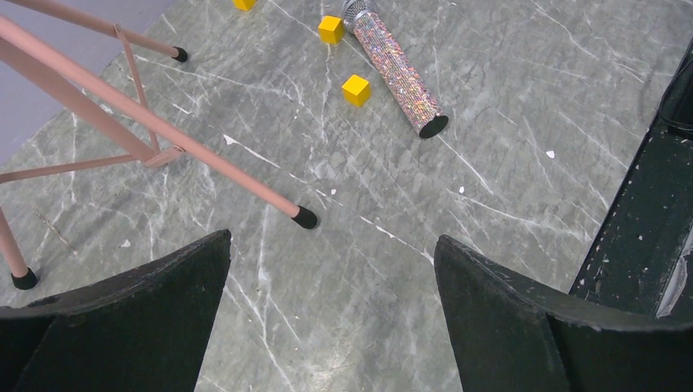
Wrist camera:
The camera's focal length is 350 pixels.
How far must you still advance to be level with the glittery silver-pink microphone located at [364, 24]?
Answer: Looks like 14.9 inches.
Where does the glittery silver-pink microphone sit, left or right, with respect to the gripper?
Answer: For the glittery silver-pink microphone, it's right.
